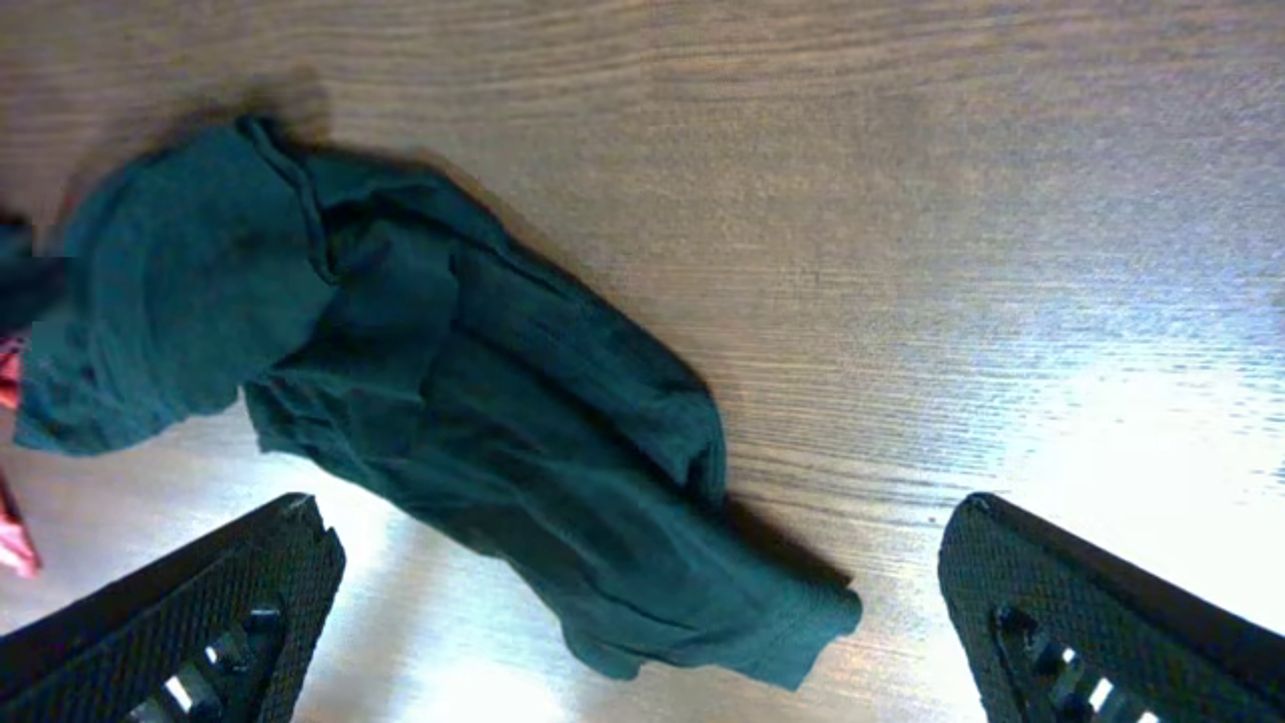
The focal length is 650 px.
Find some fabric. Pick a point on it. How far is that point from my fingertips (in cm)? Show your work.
Where the fingertips would meet: pixel (635, 599), depth ≈ 9.5 cm
Fabric: pixel (296, 274), depth ≈ 27.8 cm
Ahead = object depth - fingertip depth = 27.8 - 9.5 = 18.3 cm
Right of the fingertips ≈ -14.6 cm
Down from the fingertips ≈ -7.2 cm
Total distance = sqrt(ahead^2 + right^2 + down^2) = sqrt(18.3^2 + (-14.6)^2 + (-7.2)^2) = 24.5 cm
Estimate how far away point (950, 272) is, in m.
0.23
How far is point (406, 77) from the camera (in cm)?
26.5
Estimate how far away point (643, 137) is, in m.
0.24
